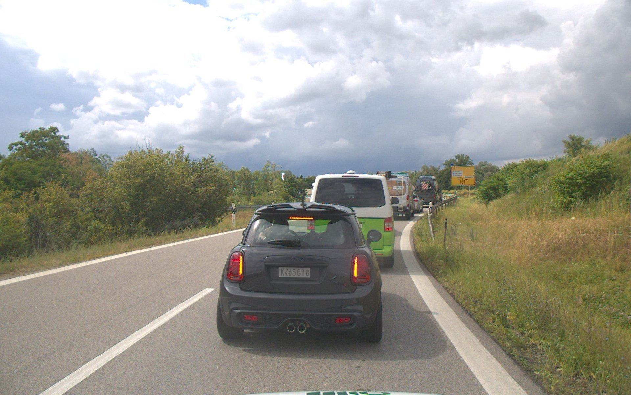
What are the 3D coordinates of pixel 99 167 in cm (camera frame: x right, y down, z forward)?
(-2935, -343, 7033)

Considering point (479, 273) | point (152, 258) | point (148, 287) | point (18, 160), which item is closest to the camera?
point (148, 287)

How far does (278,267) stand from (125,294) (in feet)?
13.0

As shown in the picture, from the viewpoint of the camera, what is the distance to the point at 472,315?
6997 mm

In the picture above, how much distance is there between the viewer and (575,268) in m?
10.6

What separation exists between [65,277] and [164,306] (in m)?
3.67

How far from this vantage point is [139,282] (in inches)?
368

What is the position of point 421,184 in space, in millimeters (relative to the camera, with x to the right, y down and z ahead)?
(9495, -894, 49774)

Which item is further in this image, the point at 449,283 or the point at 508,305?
the point at 449,283

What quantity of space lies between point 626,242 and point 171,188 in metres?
23.0

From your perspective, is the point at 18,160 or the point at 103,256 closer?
the point at 103,256

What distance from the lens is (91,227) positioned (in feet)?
74.4

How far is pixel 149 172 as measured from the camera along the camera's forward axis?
27.4 meters

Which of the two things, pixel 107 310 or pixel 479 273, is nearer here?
pixel 107 310

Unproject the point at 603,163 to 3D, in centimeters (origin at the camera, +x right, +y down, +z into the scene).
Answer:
(1251, -131, 2345)

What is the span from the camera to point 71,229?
2099 centimetres

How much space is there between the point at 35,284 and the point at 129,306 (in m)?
2.73

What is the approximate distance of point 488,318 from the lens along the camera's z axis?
6793mm

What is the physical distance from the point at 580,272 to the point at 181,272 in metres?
7.91

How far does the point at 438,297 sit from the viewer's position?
26.3ft

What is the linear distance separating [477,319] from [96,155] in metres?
78.8

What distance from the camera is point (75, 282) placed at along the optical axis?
9166 millimetres

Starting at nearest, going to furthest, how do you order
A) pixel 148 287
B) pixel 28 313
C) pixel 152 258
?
pixel 28 313 → pixel 148 287 → pixel 152 258
